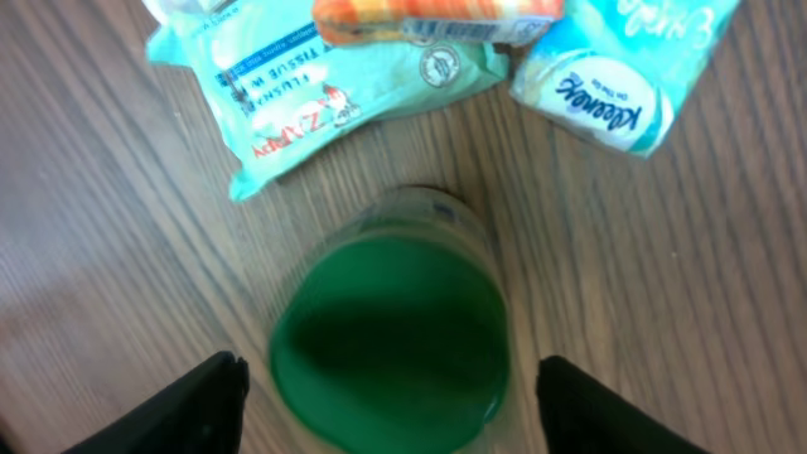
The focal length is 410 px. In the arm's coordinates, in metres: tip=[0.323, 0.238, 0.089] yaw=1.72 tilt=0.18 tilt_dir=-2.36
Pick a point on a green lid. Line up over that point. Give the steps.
Green lid: pixel (391, 363)
Spot straight below the gripper: (399, 375)
Offset right in the picture ≈ -0.002 m
Offset up in the picture ≈ 0.003 m
Picture right, in the arm's axes = (cos(yaw), sin(yaw)) = (cos(1.72), sin(1.72)) = (-0.149, 0.989)
Picture up, in the arm's axes = (-sin(yaw), cos(yaw)) = (-0.989, -0.149)
Move = offset right × picture right + offset up × picture up = -0.002 × (-0.149, 0.989) + 0.003 × (-0.989, -0.149) = (-0.003, -0.002) m
Target = tip + move = (0.323, 0.238) + (-0.003, -0.002) = (0.320, 0.236) m
Length of the move = √((-0.003)² + (-0.002)²) = 0.004 m
Already lined up (within 0.02 m)? 0.004 < 0.02, so yes
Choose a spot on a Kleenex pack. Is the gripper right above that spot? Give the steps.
Kleenex pack: pixel (609, 73)
Spot straight below the gripper: (399, 375)
Offset right in the picture ≈ 0.060 m
Offset up in the picture ≈ 0.071 m
Picture right, in the arm's axes = (cos(yaw), sin(yaw)) = (cos(1.72), sin(1.72)) = (-0.149, 0.989)
Picture up, in the arm's axes = (-sin(yaw), cos(yaw)) = (-0.989, -0.149)
Move = offset right × picture right + offset up × picture up = 0.060 × (-0.149, 0.989) + 0.071 × (-0.989, -0.149) = (-0.079, 0.049) m
Target = tip + move = (0.323, 0.238) + (-0.079, 0.049) = (0.244, 0.287) m
Length of the move = √((-0.079)² + 0.049²) = 0.093 m
Lined up (within 0.02 m)? 0.093 ≥ 0.02, so no
